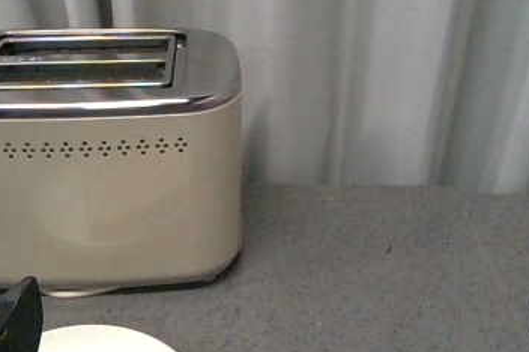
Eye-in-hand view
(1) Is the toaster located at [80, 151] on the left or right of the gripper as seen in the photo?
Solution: Left
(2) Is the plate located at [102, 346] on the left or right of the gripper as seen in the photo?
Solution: Left
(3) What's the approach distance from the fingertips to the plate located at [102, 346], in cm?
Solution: 23.6 cm
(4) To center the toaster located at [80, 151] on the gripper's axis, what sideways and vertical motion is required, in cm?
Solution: Left: 11.1 cm; down: 13.6 cm
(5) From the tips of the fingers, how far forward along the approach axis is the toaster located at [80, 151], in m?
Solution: 0.290 m
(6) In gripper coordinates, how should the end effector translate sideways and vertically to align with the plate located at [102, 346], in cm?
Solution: Left: 10.0 cm; down: 27.0 cm
